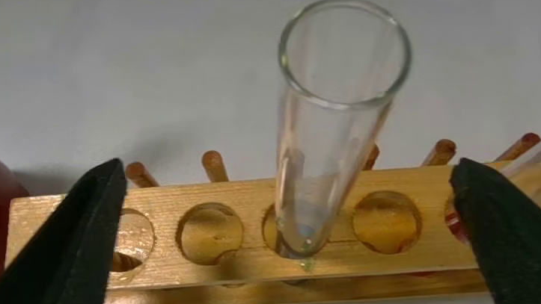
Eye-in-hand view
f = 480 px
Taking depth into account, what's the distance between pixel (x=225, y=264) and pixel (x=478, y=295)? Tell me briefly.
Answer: About 140 mm, straight-line.
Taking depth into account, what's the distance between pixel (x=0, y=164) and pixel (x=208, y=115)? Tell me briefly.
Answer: About 113 mm, straight-line.
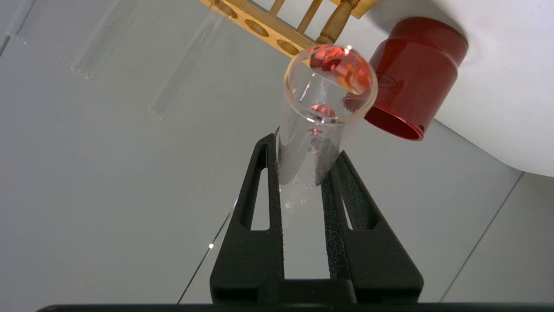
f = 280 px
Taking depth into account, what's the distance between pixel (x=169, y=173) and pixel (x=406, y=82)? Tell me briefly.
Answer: About 358 mm, straight-line.
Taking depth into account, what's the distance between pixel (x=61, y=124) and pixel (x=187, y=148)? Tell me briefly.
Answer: About 181 mm, straight-line.
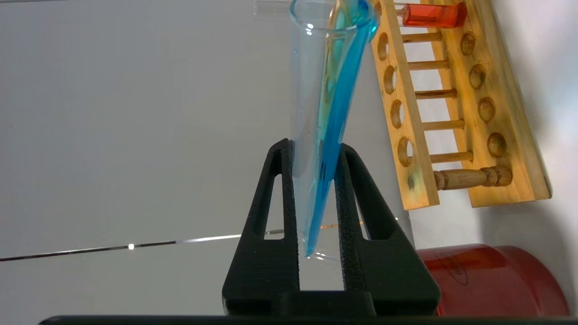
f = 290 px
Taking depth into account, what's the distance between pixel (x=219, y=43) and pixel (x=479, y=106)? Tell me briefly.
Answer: About 367 mm, straight-line.
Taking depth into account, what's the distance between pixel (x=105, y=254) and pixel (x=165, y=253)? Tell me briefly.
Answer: About 80 mm, straight-line.
